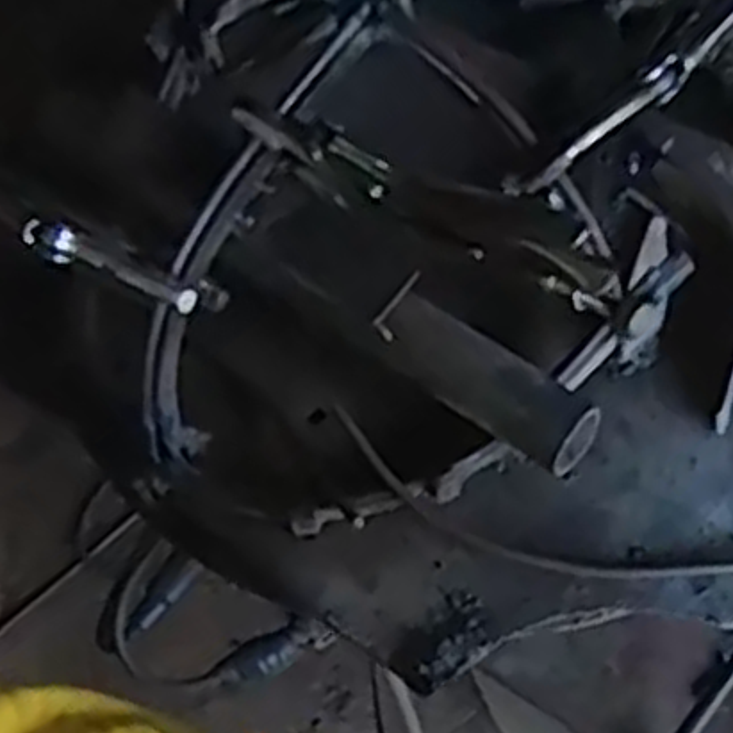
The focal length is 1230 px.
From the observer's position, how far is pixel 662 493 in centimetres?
51.3

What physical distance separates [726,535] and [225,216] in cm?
24.0

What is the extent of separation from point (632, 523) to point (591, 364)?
0.070m

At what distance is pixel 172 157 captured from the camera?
1.803ft

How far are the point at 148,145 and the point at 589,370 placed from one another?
0.690 feet

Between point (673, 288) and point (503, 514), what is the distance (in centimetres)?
12.2

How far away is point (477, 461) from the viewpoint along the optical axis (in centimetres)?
52.5

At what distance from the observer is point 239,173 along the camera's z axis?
1.565 ft

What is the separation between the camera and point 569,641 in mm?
798

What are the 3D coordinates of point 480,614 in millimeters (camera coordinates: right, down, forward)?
(48, 103, 499)

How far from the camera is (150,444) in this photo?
524 mm

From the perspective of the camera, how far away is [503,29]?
651mm

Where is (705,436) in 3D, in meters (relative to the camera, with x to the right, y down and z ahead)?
(0.147, 0.030, 0.524)

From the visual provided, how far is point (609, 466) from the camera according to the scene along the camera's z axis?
0.526 meters

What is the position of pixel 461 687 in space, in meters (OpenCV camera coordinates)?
(0.075, 0.254, 0.946)

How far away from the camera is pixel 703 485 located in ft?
1.681
